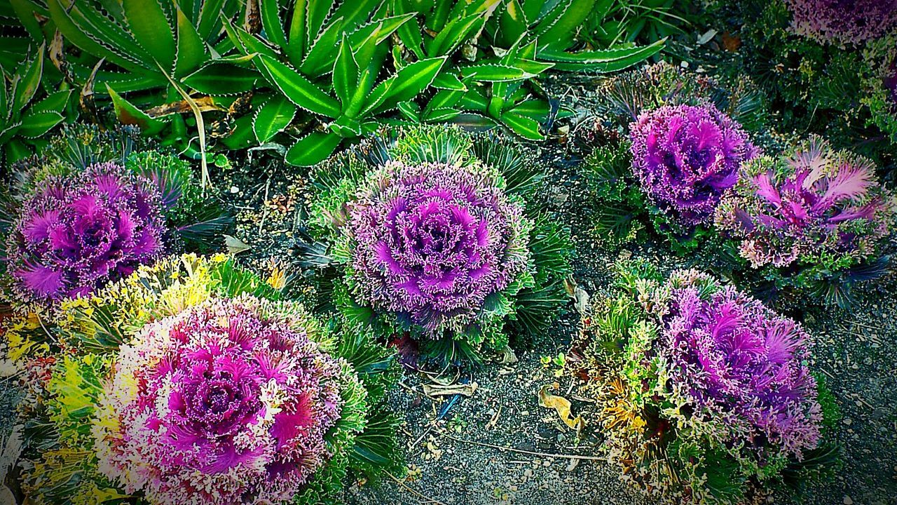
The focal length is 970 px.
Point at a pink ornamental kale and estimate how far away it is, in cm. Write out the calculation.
Position in the image: (741, 367)
Endpoints: (671, 291), (814, 446)
Size in the image = √((814 − 671)² + (446 − 291)²) = 211 px
True size ≈ 21.4 cm
Distance from the camera = focal length × true size ÷ size in the image = 970 × 21.4 ÷ 211 = 98.4 cm
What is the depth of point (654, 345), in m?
1.015
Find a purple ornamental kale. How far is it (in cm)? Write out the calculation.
Position in the image: (218, 407)
Endpoints: (95, 438), (341, 379)
Size in the image = √((341 − 95)² + (438 − 379)²) = 253 px
True size ≈ 23.2 cm
Distance from the camera = focal length × true size ÷ size in the image = 970 × 23.2 ÷ 253 = 88.9 cm
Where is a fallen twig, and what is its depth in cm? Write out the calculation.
Position in the image: (524, 451)
Endpoints: (441, 433), (603, 460)
Size in the image = √((603 − 441)² + (460 − 433)²) = 164 px
True size ≈ 18.0 cm
Distance from the camera = focal length × true size ÷ size in the image = 970 × 18.0 ÷ 164 = 106.5 cm
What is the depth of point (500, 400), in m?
1.116
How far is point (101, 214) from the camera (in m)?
1.047
